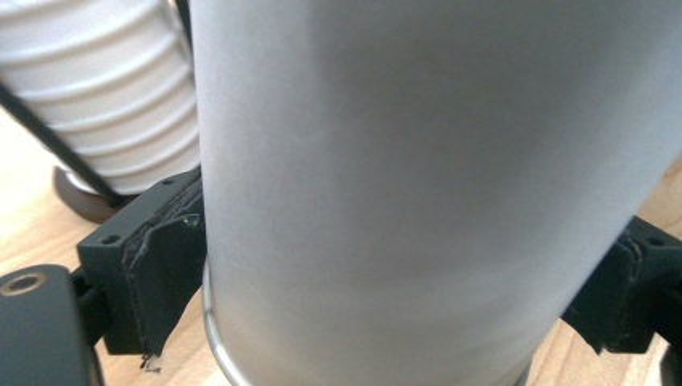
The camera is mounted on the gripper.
How do the surface at (97, 198) and the surface at (140, 44) compare, which is closer to the camera?

the surface at (140, 44)

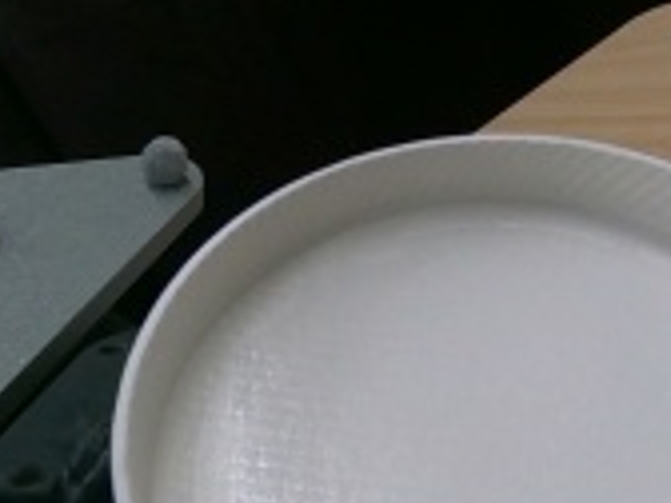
How do the surface at (645, 377) and the surface at (57, 25) compare, which is closer to the camera?

the surface at (645, 377)

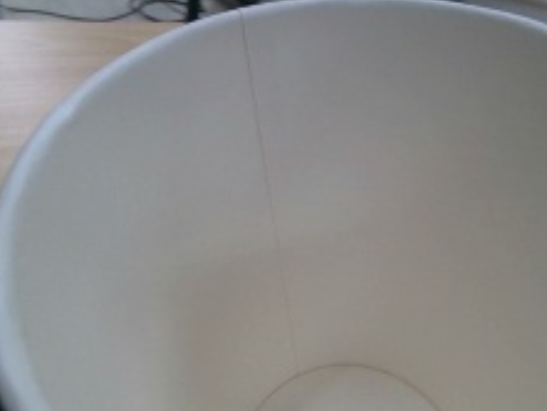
How do the surface at (23, 97) and the surface at (77, 48) compare, which is closer to the camera?

the surface at (23, 97)

